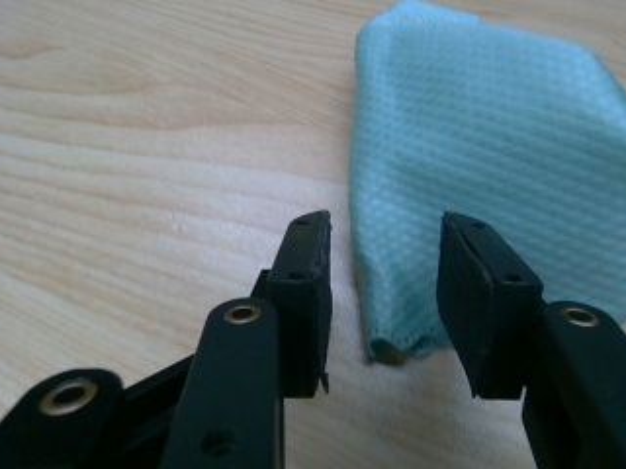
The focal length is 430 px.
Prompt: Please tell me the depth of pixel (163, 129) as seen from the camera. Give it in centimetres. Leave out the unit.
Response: 15.4

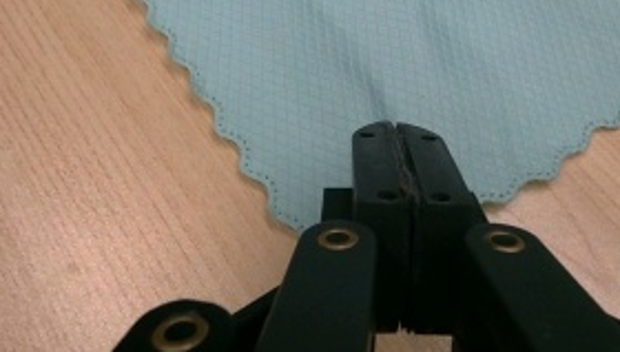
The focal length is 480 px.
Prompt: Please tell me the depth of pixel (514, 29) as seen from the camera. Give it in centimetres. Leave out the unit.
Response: 13.8

